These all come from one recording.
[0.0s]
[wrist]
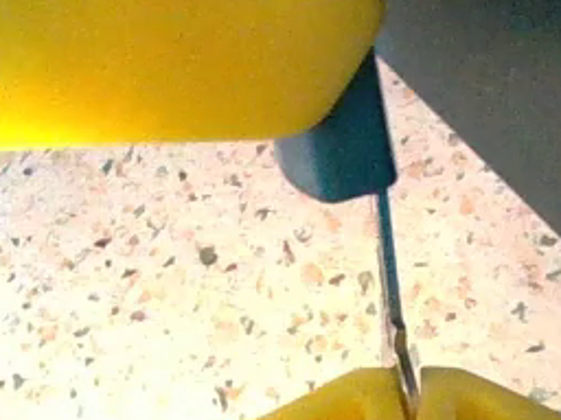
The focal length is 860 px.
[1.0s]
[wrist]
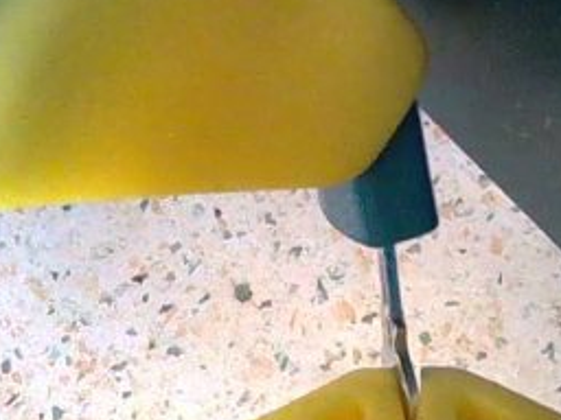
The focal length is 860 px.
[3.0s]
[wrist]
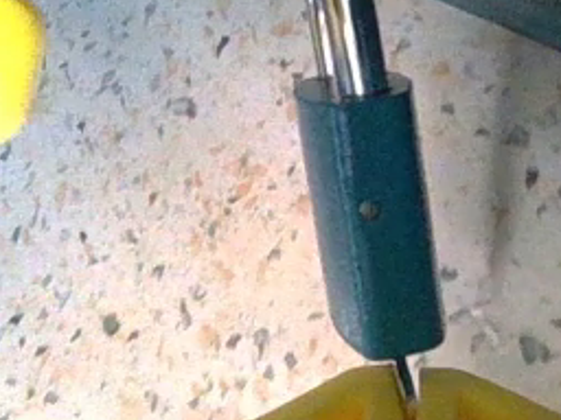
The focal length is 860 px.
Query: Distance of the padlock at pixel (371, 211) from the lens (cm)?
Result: 8
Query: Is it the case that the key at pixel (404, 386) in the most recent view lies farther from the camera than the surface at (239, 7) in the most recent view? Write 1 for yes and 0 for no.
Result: 0
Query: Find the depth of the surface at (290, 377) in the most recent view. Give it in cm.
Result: 12
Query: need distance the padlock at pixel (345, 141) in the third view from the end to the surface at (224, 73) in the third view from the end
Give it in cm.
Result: 2
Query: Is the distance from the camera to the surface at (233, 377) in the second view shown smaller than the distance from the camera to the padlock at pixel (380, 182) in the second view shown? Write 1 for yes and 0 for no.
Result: 0
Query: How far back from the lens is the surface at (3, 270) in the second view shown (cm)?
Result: 19
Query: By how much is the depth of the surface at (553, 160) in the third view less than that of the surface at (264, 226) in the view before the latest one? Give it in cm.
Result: 6
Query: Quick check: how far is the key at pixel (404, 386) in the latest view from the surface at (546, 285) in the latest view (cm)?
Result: 3
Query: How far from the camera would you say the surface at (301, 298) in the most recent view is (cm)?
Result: 12
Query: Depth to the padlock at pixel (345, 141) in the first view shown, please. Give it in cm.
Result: 8
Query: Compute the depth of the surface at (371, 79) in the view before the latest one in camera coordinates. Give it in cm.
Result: 7
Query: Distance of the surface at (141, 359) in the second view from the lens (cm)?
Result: 17
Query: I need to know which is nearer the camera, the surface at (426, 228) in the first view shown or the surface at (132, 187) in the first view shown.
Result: surface at (426, 228) in the first view shown
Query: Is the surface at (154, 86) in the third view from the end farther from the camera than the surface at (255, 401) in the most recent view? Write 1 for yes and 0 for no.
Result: 0
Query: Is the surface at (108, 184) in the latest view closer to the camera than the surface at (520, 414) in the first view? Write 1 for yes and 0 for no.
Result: 0
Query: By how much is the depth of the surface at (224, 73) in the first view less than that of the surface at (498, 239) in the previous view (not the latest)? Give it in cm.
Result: 8
